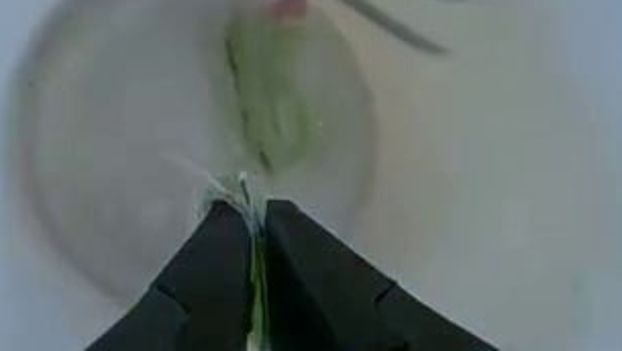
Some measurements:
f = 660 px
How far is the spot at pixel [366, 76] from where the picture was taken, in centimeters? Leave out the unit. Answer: 20
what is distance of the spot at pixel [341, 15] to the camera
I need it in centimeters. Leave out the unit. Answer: 19
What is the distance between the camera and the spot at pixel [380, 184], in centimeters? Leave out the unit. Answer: 21
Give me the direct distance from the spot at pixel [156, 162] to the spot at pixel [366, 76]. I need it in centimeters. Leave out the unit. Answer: 7
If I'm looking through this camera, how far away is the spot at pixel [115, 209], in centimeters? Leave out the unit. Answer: 20
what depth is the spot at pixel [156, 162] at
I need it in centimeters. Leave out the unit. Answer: 20
